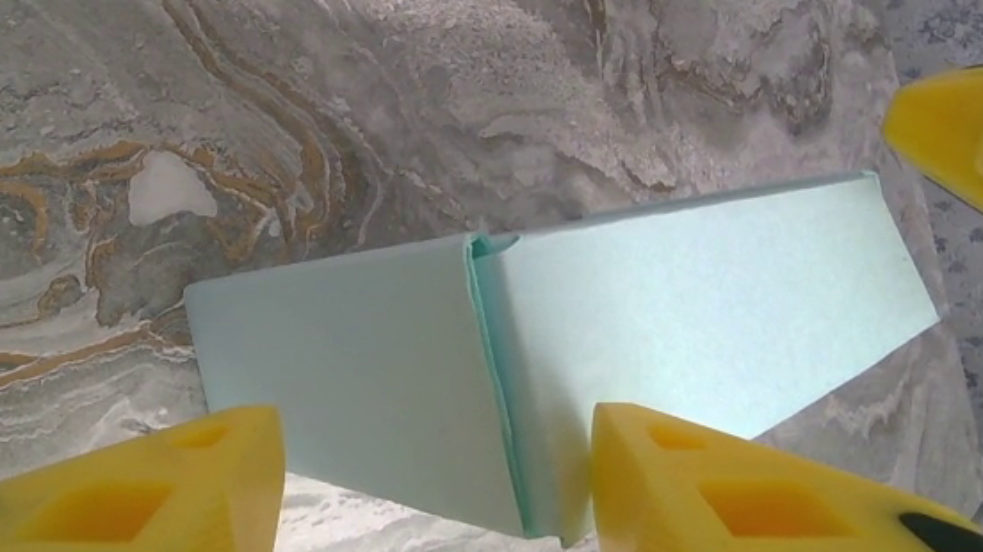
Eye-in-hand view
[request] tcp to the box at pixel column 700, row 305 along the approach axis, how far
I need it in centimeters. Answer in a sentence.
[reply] Looking down the gripper's axis, the fingertips are behind the box at pixel column 700, row 305 by 3.0 centimeters.
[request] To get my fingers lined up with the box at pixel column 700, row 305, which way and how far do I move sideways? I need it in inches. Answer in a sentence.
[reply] The lateral offset of the box at pixel column 700, row 305 from the gripper fingertips is 1.8 inches right.
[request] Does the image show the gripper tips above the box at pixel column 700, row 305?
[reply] No.
